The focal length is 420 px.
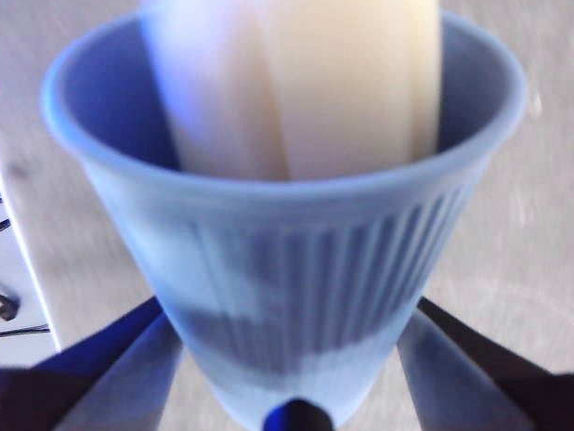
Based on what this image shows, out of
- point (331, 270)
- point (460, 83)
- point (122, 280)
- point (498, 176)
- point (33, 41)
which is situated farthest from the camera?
point (498, 176)

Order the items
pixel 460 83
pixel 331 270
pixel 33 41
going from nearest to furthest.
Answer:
1. pixel 331 270
2. pixel 460 83
3. pixel 33 41

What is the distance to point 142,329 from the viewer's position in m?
0.089

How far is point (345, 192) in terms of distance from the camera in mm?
65

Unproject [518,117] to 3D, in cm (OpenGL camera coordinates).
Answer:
(15.1, 6.4, -27.2)

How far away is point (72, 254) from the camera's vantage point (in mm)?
174

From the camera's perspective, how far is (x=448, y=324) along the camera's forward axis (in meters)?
0.092

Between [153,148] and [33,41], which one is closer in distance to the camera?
[153,148]

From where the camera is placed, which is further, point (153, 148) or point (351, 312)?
point (153, 148)

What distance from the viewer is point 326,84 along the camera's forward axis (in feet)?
0.345

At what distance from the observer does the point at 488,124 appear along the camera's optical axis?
86mm

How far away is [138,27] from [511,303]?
0.397m

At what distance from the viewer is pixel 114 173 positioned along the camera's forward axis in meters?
0.068

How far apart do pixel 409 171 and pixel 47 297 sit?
0.548 feet

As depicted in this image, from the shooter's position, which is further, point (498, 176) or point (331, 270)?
point (498, 176)

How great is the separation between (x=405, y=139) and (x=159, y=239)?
0.222 ft

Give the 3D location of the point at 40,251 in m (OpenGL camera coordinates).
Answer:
(-0.097, -0.014, -0.167)

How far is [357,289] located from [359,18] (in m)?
0.068

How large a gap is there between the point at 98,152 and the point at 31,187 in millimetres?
106

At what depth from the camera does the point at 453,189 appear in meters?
0.076

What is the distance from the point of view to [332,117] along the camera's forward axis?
4.19 inches

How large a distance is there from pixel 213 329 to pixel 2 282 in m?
0.967

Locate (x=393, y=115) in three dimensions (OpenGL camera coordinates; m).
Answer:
(0.027, 0.026, -0.107)
